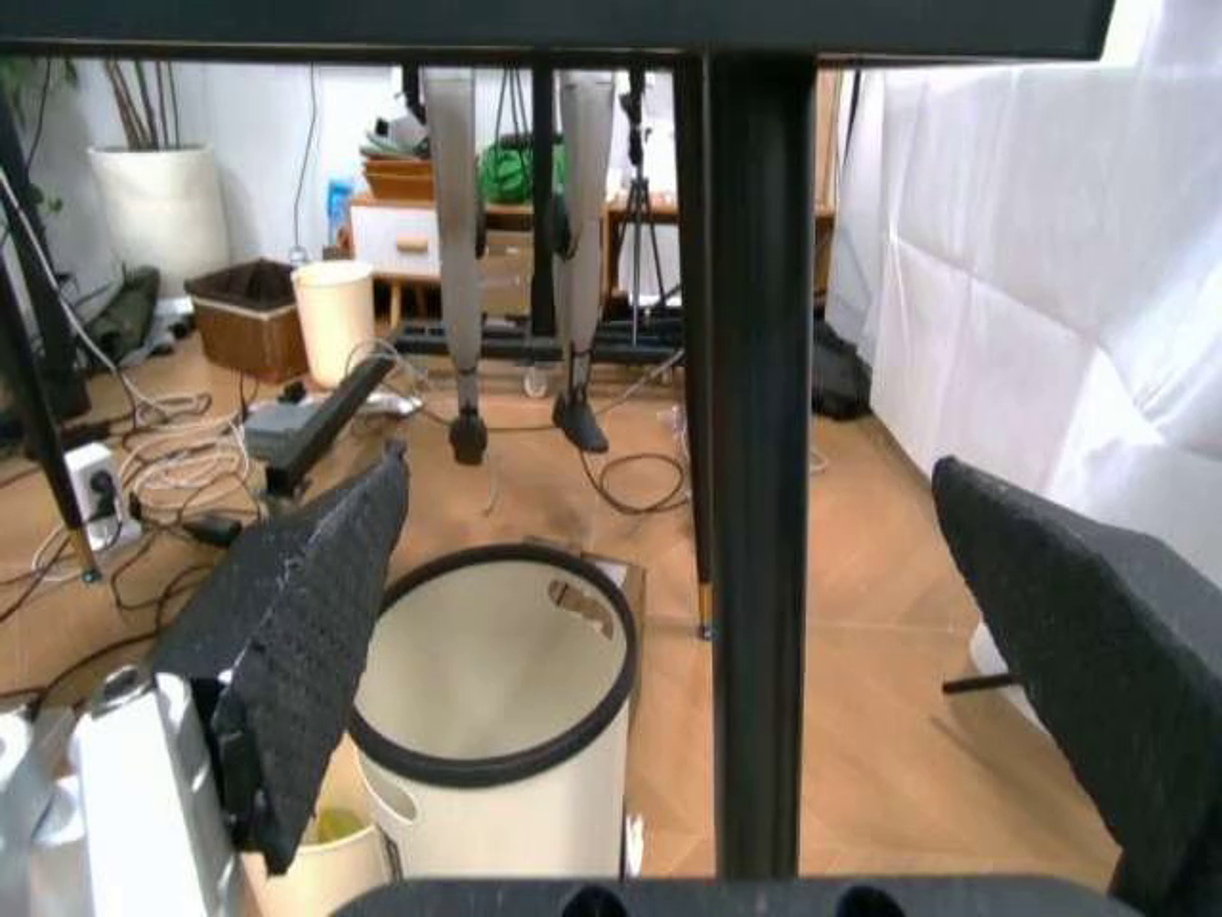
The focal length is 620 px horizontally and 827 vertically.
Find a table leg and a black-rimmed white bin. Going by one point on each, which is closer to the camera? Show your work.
Table leg: pixel (760, 96), depth ≈ 23.4 cm
Black-rimmed white bin: pixel (489, 717), depth ≈ 61.3 cm
Comparison: 23.4 < 61.3
Answer: table leg
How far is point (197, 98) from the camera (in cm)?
248.5
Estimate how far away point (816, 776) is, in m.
0.926
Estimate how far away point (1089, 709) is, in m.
0.092
